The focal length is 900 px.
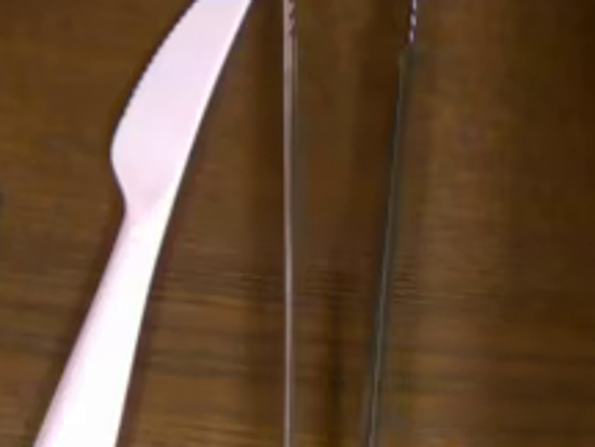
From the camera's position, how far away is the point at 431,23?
276 mm

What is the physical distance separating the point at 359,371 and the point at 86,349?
0.076 m

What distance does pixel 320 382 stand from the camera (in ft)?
0.847

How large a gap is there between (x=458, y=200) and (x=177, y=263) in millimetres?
84

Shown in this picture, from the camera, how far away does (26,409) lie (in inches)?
10.19

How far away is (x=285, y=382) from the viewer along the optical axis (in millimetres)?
258

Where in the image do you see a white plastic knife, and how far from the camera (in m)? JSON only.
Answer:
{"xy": [128, 302], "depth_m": 0.260}

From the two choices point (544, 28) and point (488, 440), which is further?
point (544, 28)

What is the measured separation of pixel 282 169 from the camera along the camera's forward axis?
0.883ft

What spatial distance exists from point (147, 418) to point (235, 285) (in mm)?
44

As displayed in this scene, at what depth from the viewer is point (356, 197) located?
0.267 meters

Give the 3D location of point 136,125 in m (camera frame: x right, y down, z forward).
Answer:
(-0.046, -0.029, 0.270)

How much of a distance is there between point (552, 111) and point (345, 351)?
0.097 meters

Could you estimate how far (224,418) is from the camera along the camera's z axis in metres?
0.257

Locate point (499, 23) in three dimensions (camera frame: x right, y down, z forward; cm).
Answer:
(6.4, -6.3, 27.6)

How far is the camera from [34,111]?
274 millimetres

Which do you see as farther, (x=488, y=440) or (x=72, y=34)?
(x=72, y=34)
